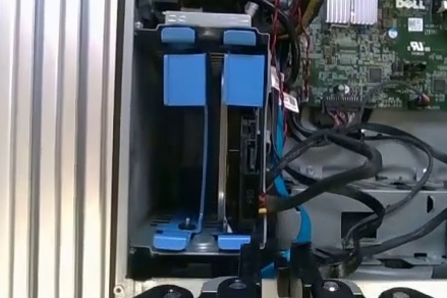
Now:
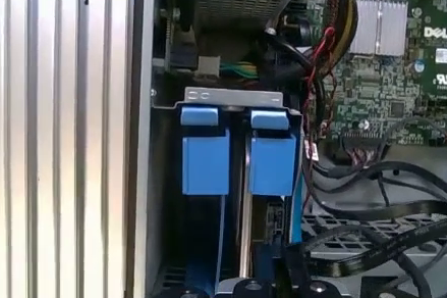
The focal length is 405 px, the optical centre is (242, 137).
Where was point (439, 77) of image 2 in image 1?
[413, 44]
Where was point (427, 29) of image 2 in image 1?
[398, 0]
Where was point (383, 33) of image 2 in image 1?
[357, 4]
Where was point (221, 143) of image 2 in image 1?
[198, 59]
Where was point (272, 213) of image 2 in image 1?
[246, 125]
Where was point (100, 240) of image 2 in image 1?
[99, 205]
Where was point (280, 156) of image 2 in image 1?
[250, 70]
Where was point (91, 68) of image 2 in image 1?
[92, 46]
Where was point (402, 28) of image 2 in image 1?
out of view
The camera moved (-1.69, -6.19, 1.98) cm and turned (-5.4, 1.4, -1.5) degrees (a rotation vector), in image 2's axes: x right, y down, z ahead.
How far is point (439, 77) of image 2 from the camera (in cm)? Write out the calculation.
Match in image 1: (413, 44)
Lens distortion: small
With the camera's turn undone = (413, 44) rotated by (5.4, -1.4, 1.5) degrees = (409, 8)
Parallax in y = 8 - 77 = -69 px
Pixels from centre = 8 - 137 = -129 px
Depth = (focal length × move down - pixels from centre × move ahead) / parallax = (405 × (-6.19) - (-129) × 1.98) / (-69) = (-2506.95 - (-255.42)) / (-69) = -2251.53 / (-69) = 32.6 cm
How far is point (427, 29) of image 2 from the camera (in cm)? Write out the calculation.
Match in image 1: (398, 0)
Lens distortion: small
With the camera's turn undone = (398, 0) rotated by (5.4, -1.4, 1.5) degrees = (396, -38)
Parallax in y = -38 - 29 = -67 px
Pixels from centre = -38 - 137 = -175 px
Depth = (focal length × move down - pixels from centre × move ahead) / parallax = (405 × (-6.19) - (-175) × 1.98) / (-67) = (-2506.95 - (-346.5)) / (-67) = -2160.45 / (-67) = 32.2 cm
